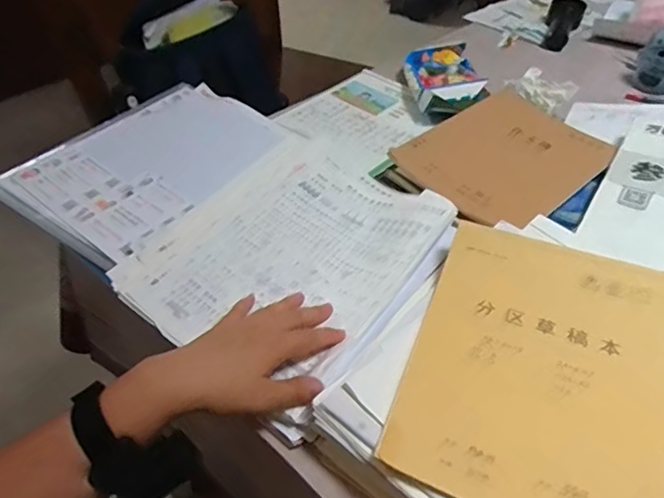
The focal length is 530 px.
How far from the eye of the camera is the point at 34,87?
2.328 meters

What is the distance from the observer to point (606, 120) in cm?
74.4

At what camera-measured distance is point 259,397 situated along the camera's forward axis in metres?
0.386

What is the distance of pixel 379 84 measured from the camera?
0.835m

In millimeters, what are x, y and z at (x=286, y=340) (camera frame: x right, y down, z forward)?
(-37, 74, 426)

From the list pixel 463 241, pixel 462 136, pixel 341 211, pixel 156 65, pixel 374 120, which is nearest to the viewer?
pixel 463 241

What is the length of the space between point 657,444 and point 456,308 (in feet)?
0.541

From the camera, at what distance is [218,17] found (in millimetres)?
1069

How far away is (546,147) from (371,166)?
21.1cm

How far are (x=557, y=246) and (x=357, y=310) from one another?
0.196m

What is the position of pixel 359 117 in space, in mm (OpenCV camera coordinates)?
(39, -189, 770)

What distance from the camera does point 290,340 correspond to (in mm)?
427

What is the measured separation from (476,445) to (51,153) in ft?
1.798

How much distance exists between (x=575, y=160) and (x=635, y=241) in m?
0.134

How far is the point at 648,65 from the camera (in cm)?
85.2

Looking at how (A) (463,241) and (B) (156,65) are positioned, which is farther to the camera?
(B) (156,65)

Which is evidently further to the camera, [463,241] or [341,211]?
[341,211]

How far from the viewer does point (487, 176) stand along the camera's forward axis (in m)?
0.612

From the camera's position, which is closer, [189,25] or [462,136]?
[462,136]

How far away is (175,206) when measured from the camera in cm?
55.2

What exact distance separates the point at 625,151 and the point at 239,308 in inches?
19.26

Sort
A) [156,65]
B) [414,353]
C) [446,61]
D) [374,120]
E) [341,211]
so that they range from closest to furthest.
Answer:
[414,353]
[341,211]
[374,120]
[446,61]
[156,65]

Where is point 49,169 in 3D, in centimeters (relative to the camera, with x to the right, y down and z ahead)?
(-31.9, -9.0, 57.5)
